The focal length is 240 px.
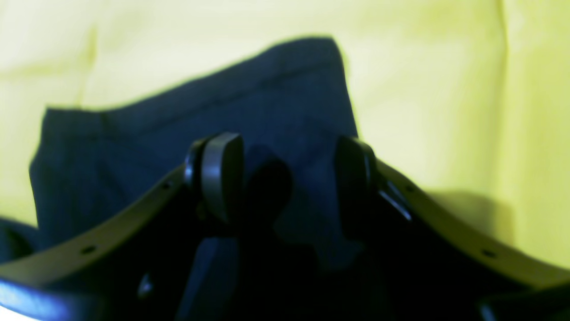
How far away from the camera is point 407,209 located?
0.069 meters

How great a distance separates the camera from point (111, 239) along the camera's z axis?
0.056 meters

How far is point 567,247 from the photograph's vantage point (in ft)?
0.308

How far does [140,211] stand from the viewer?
0.221 ft

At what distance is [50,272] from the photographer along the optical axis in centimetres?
4.5

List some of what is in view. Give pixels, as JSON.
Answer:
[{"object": "fabric", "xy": [285, 111]}]

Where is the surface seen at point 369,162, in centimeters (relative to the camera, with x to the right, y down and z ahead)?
(2.9, 0.1, 8.5)

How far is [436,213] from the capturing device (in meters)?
0.066

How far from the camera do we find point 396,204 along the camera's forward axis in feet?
0.241

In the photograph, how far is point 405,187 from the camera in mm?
77

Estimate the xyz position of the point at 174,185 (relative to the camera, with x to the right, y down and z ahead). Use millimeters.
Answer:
(-37, 8, 81)
